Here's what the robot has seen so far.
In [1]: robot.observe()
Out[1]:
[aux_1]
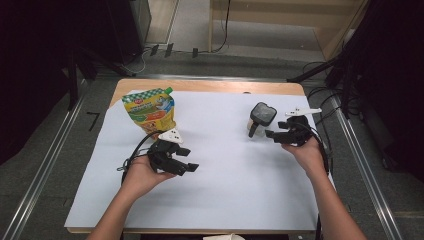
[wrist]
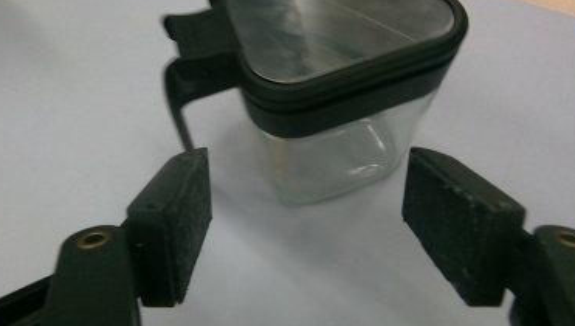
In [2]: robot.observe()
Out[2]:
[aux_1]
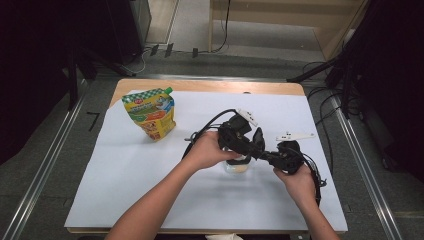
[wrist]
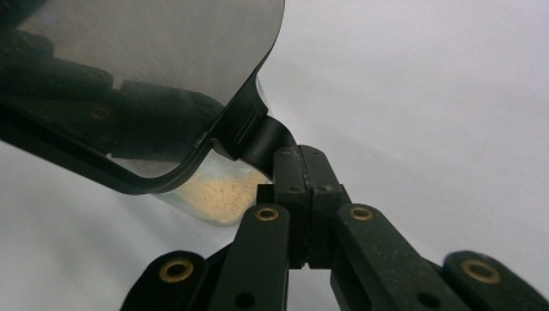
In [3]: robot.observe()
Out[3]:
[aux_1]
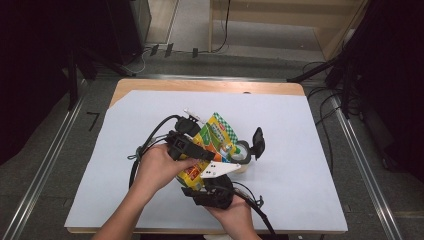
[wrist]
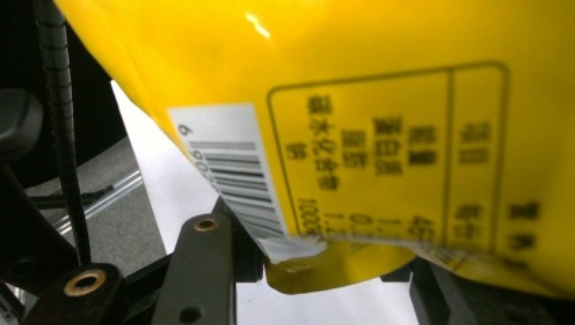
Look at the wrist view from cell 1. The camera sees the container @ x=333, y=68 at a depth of 9.8 centimeters.
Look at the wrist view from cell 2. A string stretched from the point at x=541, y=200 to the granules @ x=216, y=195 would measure 16.7 centimeters.
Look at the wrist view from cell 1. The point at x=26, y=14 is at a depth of 26.2 centimeters.
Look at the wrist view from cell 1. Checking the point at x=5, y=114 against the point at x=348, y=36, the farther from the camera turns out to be the point at x=5, y=114.
